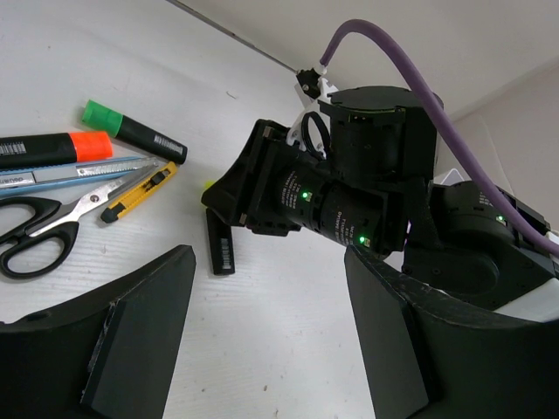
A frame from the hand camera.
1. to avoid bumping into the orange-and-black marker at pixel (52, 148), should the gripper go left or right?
right
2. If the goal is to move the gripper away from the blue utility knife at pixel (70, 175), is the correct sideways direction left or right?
right
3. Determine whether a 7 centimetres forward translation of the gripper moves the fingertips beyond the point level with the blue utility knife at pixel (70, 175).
no
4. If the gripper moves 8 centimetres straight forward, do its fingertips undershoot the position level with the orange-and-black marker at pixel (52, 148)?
yes
